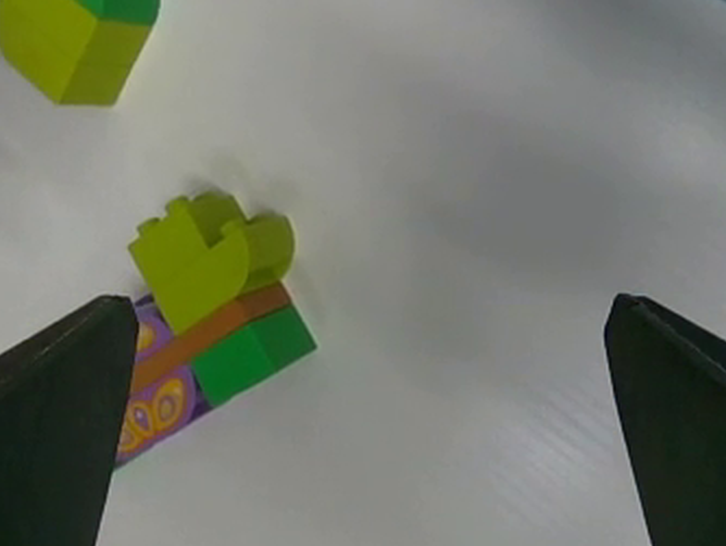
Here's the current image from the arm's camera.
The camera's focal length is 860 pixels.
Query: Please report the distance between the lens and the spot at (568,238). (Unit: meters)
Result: 0.276 m from the camera.
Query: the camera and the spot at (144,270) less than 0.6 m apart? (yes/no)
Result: Yes
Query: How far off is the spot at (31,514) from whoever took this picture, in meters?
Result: Close to 0.109 m.
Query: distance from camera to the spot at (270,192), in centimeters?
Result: It's about 32.2 cm away.
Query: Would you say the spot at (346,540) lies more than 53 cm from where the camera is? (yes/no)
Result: No
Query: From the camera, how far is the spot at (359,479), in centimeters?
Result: That's 32.7 cm.
